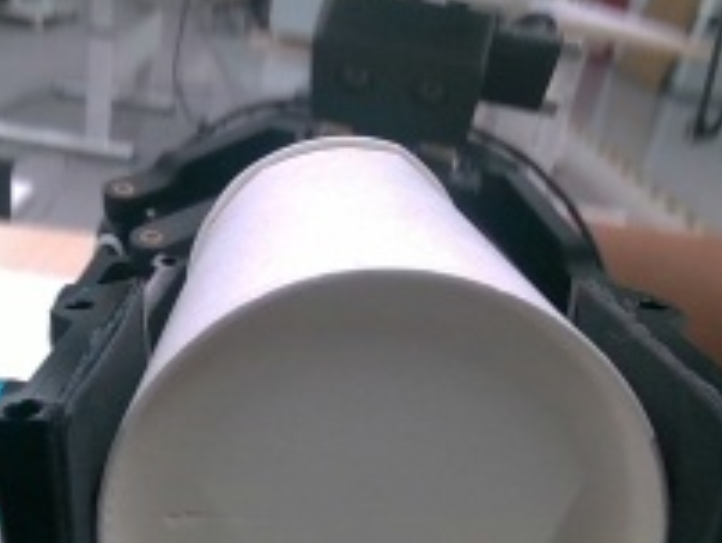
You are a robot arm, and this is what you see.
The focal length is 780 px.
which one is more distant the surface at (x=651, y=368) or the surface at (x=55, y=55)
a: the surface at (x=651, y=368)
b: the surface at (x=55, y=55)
b
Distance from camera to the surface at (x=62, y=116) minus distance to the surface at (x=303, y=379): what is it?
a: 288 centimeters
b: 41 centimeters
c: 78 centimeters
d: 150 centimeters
a
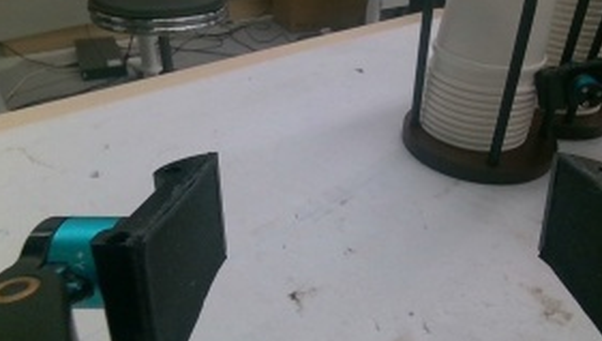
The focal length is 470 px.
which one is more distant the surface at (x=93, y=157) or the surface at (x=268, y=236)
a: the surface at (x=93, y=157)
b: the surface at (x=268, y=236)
a
